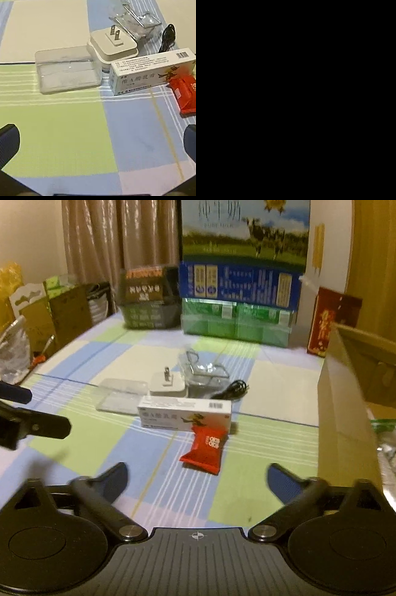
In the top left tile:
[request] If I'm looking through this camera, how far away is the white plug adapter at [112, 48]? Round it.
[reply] 34 centimetres.
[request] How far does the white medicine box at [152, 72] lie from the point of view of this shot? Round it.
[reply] 32 centimetres.
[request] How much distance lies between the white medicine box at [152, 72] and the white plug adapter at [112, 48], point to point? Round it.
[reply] 7 centimetres.
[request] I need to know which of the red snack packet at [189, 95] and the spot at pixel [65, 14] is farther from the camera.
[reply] The spot at pixel [65, 14].
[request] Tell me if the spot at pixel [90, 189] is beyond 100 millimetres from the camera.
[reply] Yes.
